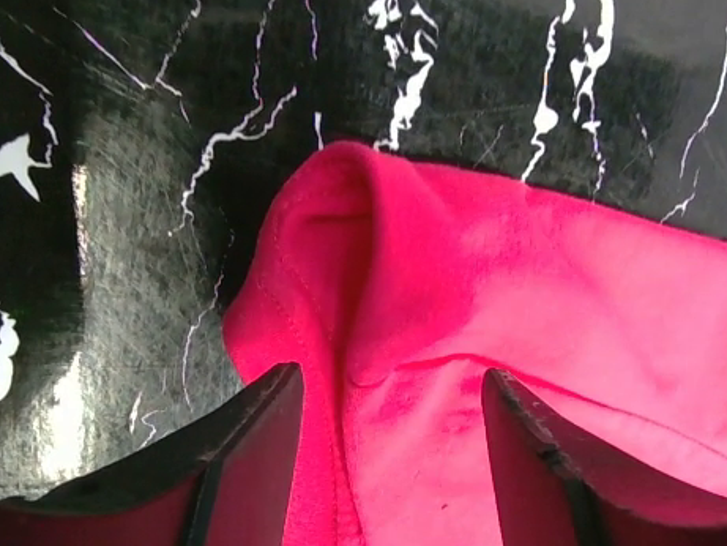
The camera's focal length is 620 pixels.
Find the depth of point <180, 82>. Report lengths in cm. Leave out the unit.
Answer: 15
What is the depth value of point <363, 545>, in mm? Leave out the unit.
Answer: 193
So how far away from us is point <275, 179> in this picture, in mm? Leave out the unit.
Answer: 161
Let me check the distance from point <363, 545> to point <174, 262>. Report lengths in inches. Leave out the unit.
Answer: 4
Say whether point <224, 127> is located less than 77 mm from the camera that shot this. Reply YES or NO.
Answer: NO
